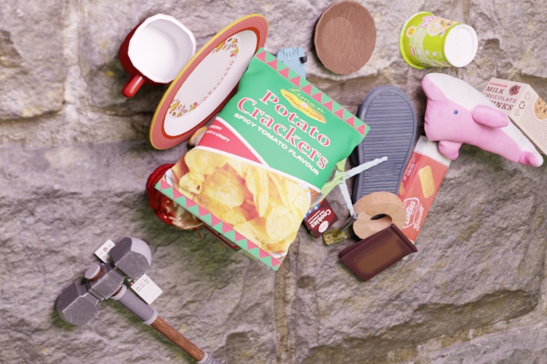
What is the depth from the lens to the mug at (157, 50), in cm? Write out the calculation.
Edge pixels: (179, 21), (124, 96)
True size parallel to the image plane ≈ 12.3 cm
Size in the image = √((179 − 124)² + (96 − 21)²) = 93 px
Focal length ≈ 730 px
Depth = focal length × true size ÷ size in the image = 730 × 12.3 ÷ 93 = 96.5 cm
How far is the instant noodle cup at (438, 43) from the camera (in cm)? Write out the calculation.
Edge pixels: (399, 39), (478, 39)
True size parallel to the image plane ≈ 13.3 cm
Size in the image = 478 − 399 = 79 px
Depth = focal length × true size ÷ size in the image = 730 × 13.3 ÷ 79 = 122.9 cm
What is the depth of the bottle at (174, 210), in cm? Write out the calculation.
Edge pixels: (159, 165), (195, 231)
True size parallel to the image plane ≈ 10.8 cm
Size in the image = √((195 − 159)² + (231 − 165)²) = 75 px
Depth = focal length × true size ÷ size in the image = 730 × 10.8 ÷ 75 = 105.1 cm
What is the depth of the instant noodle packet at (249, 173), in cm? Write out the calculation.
Edge pixels: (311, 83), (208, 227)
True size parallel to the image plane ≈ 24.4 cm
Size in the image = √((311 − 208)² + (227 − 83)²) = 177 px
Depth = focal length × true size ÷ size in the image = 730 × 24.4 ÷ 177 = 100.6 cm
